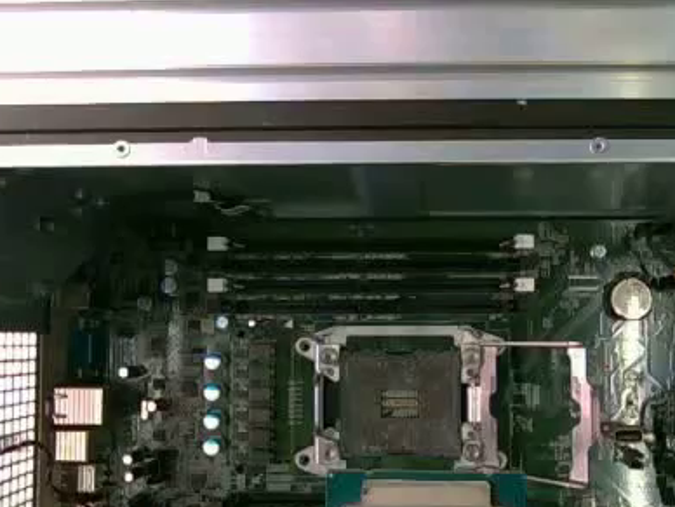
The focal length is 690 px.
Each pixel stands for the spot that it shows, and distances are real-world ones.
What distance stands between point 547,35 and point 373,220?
142 millimetres

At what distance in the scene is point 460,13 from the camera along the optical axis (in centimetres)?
37.8

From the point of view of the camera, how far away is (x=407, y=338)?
33.8 cm

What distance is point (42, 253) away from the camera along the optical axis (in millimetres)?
280

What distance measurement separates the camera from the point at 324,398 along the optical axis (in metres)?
0.337

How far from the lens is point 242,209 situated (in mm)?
343

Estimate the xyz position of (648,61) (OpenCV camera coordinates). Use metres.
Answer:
(0.167, -0.103, 0.364)

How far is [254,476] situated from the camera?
1.108ft

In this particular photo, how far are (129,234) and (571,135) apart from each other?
238 millimetres

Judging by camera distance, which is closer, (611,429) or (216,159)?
(216,159)

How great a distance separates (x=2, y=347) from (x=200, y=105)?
155 millimetres

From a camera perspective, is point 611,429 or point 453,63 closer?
point 611,429

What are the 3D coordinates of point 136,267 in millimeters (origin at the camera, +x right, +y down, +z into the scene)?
(-101, 7, 355)

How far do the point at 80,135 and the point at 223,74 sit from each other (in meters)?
0.189

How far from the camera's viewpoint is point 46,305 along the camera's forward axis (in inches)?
12.74

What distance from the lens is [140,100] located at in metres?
0.387

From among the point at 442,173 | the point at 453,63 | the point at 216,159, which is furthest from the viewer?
the point at 453,63

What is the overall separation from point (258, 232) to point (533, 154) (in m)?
0.183

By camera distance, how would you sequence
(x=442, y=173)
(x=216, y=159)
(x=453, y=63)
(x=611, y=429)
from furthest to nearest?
(x=453, y=63) → (x=611, y=429) → (x=442, y=173) → (x=216, y=159)

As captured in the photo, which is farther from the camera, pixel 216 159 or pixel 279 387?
pixel 279 387

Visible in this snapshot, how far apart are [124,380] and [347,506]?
0.221 metres

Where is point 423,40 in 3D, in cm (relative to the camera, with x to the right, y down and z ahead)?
(4.7, -11.5, 37.8)

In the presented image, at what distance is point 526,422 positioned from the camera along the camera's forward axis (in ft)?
1.081
